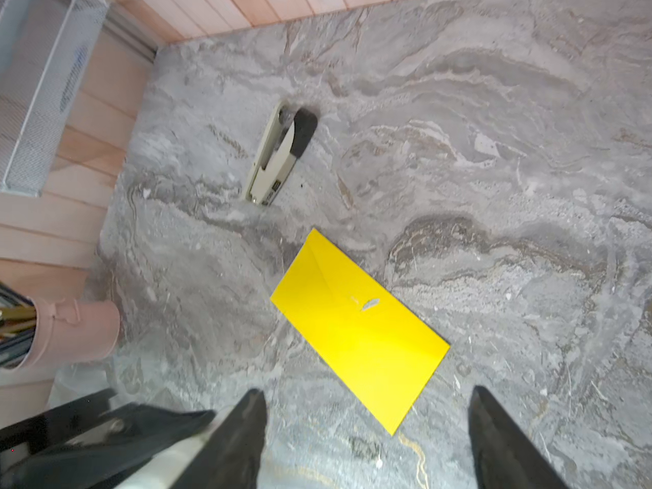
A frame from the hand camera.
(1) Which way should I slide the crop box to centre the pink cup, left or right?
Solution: Left
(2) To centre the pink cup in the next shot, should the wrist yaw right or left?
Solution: Left
